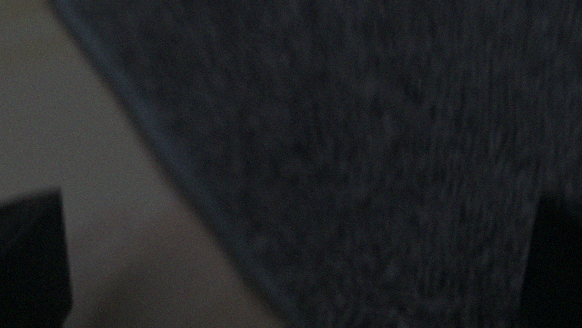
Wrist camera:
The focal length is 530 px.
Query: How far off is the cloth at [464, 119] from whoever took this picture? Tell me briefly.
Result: 12.6 centimeters or so.
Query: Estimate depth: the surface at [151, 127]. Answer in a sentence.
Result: I'd say 12.3 centimeters.
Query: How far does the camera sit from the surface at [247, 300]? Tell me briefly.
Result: Somewhere near 10.7 centimeters.
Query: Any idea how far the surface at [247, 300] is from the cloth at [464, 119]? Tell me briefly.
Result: Around 6.5 centimeters.
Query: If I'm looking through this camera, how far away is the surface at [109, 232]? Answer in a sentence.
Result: That's 11.1 centimeters.
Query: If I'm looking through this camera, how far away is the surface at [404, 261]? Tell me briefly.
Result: Close to 11.2 centimeters.
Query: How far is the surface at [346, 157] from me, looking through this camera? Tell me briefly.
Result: Around 12.2 centimeters.
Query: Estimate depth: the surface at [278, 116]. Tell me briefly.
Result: About 12.5 centimeters from the camera.
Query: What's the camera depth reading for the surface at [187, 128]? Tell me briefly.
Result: Looks like 12.3 centimeters.
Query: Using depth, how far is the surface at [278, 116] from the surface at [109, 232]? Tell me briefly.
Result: Around 4.7 centimeters, point to point.
